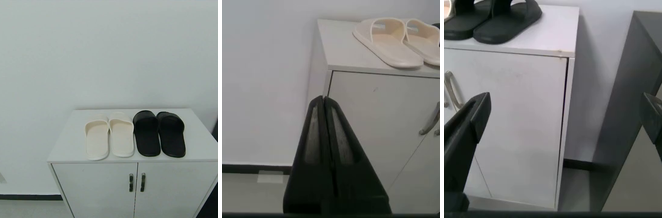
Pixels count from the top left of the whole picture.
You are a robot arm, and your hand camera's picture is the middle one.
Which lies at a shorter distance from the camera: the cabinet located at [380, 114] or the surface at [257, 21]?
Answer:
The cabinet located at [380, 114].
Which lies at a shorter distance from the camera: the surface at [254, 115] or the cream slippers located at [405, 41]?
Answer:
The cream slippers located at [405, 41].
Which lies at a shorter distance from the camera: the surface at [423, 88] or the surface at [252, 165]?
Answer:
The surface at [423, 88].
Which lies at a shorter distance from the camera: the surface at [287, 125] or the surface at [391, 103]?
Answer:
The surface at [391, 103].
